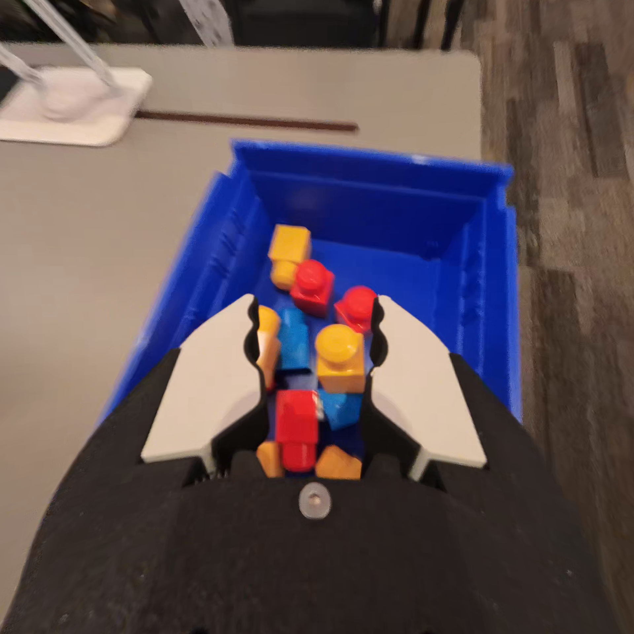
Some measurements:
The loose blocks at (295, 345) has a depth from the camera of 0.225 meters.
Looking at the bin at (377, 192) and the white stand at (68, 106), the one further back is the white stand.
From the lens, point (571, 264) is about 1.048 meters away.
